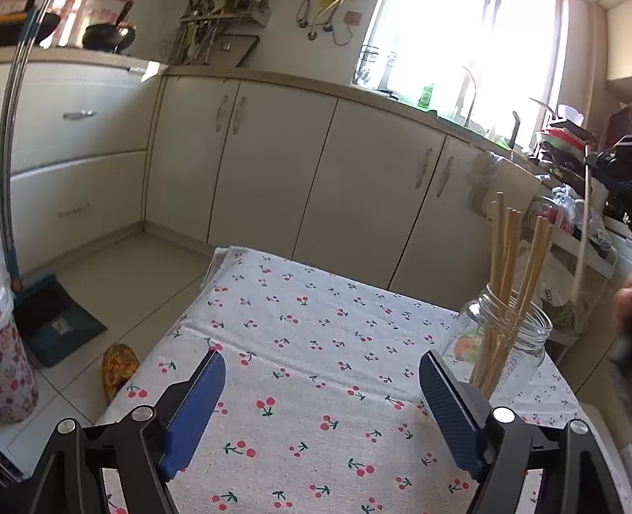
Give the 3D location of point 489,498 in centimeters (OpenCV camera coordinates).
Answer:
(3.5, 4.8, 3.6)

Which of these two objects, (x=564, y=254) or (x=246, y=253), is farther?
(x=564, y=254)

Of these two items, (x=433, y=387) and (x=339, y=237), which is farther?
(x=339, y=237)

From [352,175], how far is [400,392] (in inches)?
32.17

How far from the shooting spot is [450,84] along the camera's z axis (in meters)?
1.256

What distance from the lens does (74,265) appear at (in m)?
0.855

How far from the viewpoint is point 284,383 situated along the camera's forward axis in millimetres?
210

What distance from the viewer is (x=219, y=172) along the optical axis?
1049 millimetres

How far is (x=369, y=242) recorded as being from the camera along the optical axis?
1.014 m

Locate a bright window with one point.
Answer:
(466, 37)

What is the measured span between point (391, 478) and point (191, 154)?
118.5 centimetres

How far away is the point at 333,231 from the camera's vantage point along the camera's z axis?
3.389ft

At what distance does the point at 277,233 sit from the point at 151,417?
1.035m

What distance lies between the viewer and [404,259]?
3.290ft

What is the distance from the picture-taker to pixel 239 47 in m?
1.252

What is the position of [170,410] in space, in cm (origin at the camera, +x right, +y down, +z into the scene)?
(-4.2, 4.3, 6.8)

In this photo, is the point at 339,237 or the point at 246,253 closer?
the point at 246,253

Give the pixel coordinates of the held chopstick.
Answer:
[584, 223]

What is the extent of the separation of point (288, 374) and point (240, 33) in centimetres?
175.9

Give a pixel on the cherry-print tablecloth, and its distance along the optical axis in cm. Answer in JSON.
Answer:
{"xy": [323, 466], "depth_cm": 15.3}

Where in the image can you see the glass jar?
[504,343]
